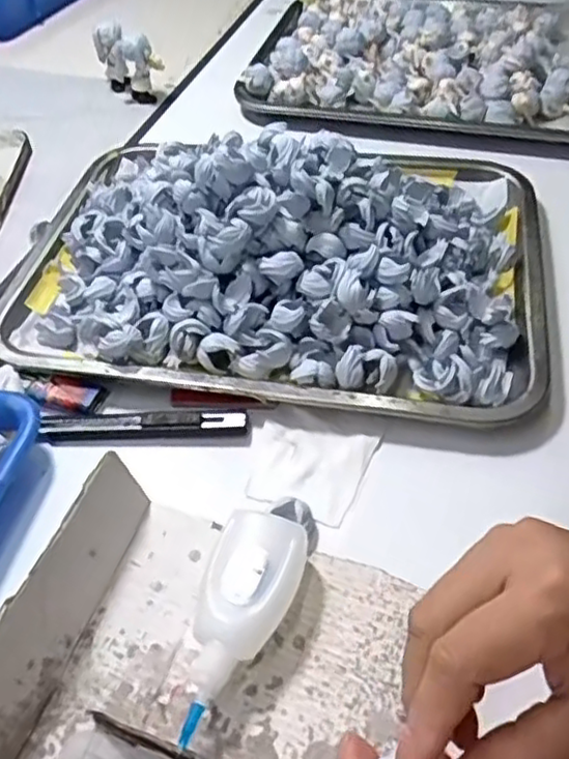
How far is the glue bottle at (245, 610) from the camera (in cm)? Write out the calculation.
Edges: (283, 505), (184, 749)
Physical size ≈ 11.9 cm
Apparent size = √((283 − 184)² + (749 − 505)²) = 263 px
Focal length ≈ 710 px
Distance = focal length × physical size / apparent size = 710 × 11.9 / 263 = 32.1 cm
